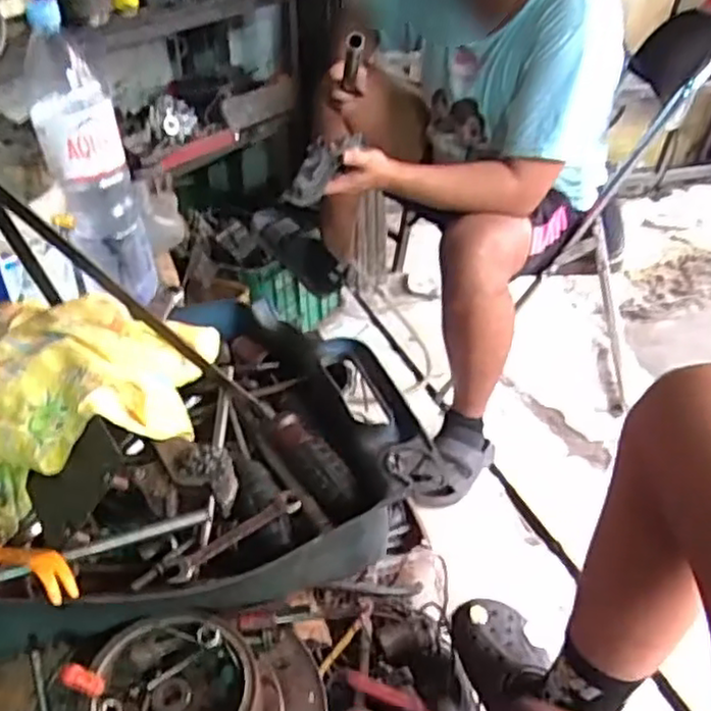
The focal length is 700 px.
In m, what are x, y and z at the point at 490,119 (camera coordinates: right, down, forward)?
(0.243, -0.431, 1.402)

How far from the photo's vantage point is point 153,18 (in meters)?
1.690

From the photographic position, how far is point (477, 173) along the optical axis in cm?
131.5

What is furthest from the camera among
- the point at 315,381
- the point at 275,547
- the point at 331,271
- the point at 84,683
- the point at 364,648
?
the point at 331,271

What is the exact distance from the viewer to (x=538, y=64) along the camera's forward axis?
130.3cm

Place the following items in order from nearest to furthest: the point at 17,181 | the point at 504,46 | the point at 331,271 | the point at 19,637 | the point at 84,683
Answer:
the point at 84,683
the point at 19,637
the point at 17,181
the point at 504,46
the point at 331,271

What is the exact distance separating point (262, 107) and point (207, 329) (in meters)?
1.560

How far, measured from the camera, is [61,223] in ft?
2.394

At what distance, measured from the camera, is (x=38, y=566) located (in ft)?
1.358

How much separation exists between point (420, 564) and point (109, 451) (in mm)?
785

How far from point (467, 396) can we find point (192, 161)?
3.050 ft

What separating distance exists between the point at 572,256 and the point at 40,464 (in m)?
1.356

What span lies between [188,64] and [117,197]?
1.667 metres

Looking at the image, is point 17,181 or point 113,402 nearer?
point 113,402

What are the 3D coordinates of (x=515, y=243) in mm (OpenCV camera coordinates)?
(293, -203, 1389)

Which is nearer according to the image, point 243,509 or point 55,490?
point 55,490

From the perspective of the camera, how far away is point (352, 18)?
1.820m

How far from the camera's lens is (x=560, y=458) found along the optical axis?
1759mm

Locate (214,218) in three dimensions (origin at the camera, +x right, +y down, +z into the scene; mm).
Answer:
(-453, -425, 2252)

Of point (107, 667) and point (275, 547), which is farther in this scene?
point (275, 547)

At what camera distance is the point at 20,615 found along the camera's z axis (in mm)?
414

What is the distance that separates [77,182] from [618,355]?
5.785ft

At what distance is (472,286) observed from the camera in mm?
1356
